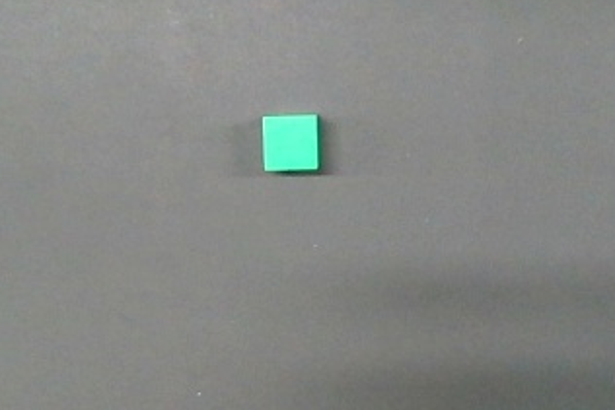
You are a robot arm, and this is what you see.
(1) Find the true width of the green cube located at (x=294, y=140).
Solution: 3.6 cm.
